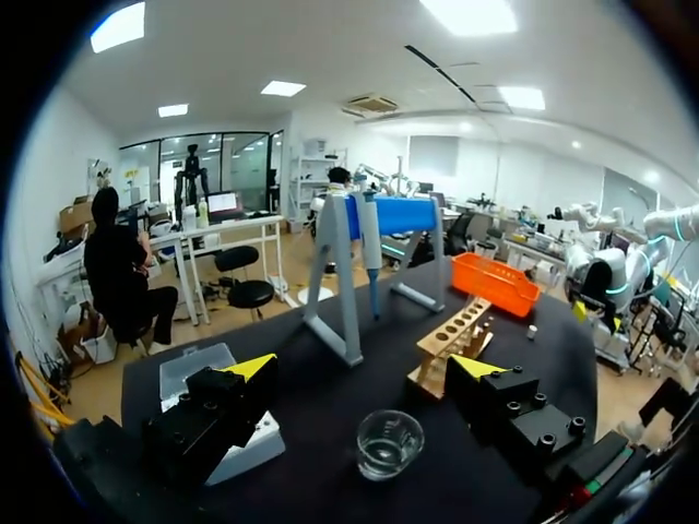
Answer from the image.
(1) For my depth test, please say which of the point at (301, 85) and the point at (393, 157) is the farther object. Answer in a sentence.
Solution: Between the point at (301, 85) and the point at (393, 157), the greater distance from the camera belongs to the point at (393, 157).
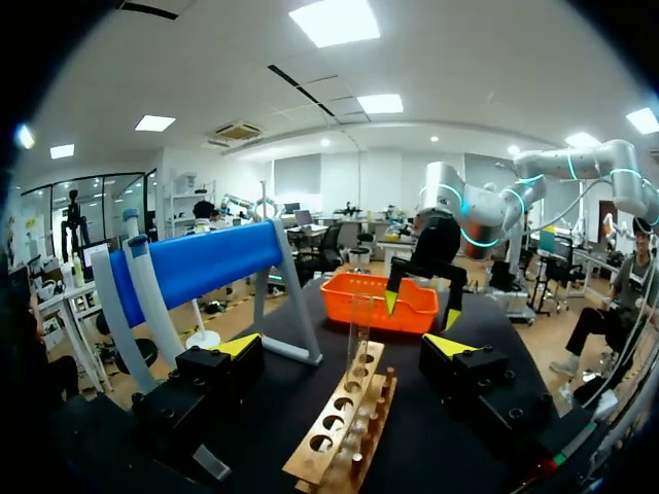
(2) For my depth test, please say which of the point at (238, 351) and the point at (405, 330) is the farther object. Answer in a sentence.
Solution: Between the point at (238, 351) and the point at (405, 330), the greater distance from the camera belongs to the point at (405, 330).
